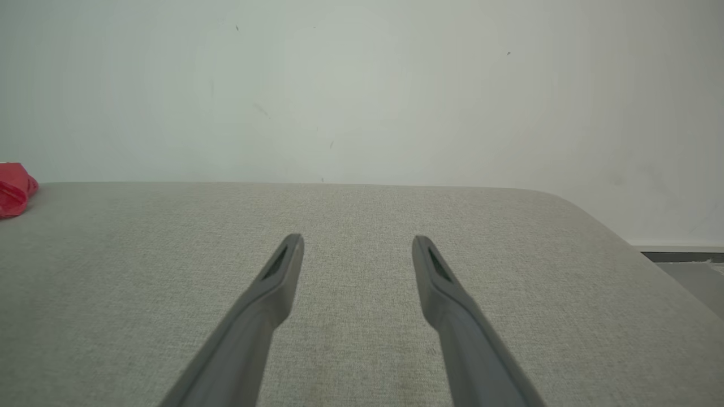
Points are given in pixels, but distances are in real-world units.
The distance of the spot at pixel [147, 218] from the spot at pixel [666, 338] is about 0.540 m.
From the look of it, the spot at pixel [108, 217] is 0.359 m from the camera.
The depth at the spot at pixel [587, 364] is 0.184 m.
